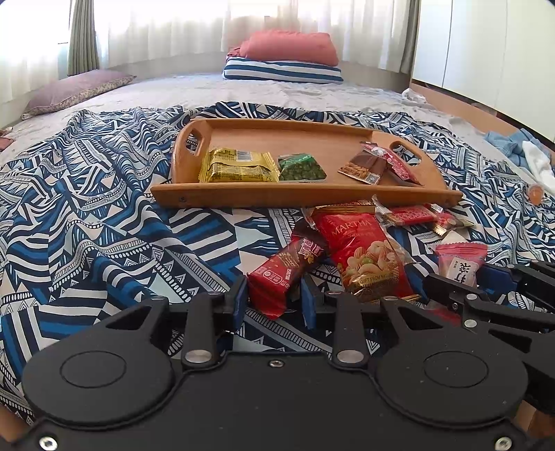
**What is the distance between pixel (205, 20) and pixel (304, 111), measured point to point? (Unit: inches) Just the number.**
52.2

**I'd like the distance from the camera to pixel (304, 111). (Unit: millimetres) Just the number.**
526

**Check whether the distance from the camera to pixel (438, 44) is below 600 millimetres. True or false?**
False.

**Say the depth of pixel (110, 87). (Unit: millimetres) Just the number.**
1096

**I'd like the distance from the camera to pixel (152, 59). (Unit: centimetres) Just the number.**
131.4

